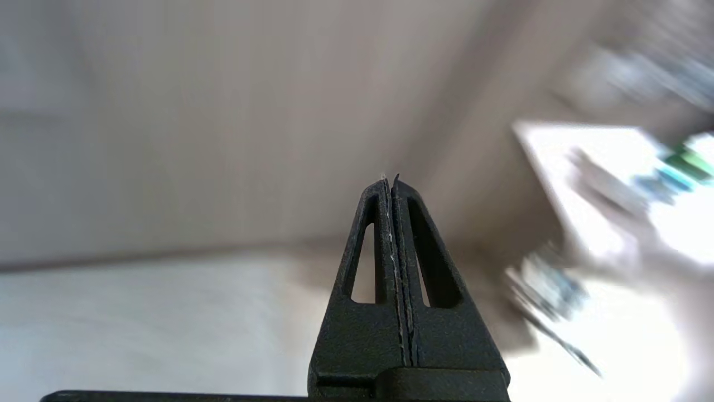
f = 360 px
The estimated depth of pixel [701, 214] from the camera is 56.9 centimetres.
From the lens, pixel [688, 238] is about 56.4 centimetres away.
The camera sees pixel [620, 186] at a depth of 57.9 centimetres.
Out of pixel [604, 211] and pixel [81, 362], the one further from the camera is pixel [81, 362].
The picture puts pixel [588, 27] at a depth of 62.7 centimetres.
From the lens, pixel [655, 198] is about 57.1 centimetres away.
Taking depth into account, pixel [604, 211] and pixel [688, 238] are 15.1 centimetres apart.
